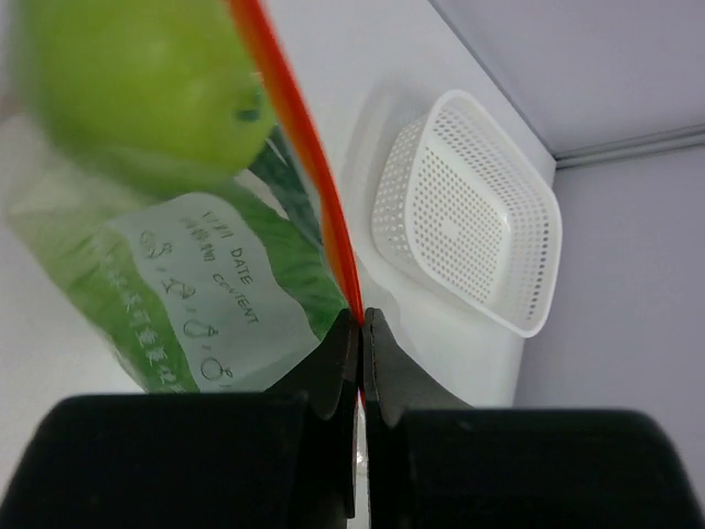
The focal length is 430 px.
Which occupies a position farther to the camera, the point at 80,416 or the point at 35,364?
the point at 35,364

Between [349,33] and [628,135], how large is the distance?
0.59 m

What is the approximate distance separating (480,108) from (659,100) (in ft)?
1.25

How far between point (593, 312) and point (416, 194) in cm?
41.9

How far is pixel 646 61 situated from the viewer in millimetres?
637

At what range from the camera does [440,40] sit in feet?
2.06

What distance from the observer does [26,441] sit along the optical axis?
30.4 cm

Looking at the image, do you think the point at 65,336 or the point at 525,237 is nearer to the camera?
the point at 65,336

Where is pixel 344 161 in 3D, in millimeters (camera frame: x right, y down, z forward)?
(-16, -121, 502)

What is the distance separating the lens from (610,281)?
0.75 m

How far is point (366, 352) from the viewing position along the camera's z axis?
0.10 m

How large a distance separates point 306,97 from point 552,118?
21.65 inches

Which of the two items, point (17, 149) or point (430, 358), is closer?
point (17, 149)

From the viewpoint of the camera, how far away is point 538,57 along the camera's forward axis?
686 millimetres

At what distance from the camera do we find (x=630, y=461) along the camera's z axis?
31 millimetres

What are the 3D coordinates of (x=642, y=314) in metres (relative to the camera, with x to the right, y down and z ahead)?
(0.467, 0.081, 0.699)

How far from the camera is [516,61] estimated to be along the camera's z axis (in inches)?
27.65
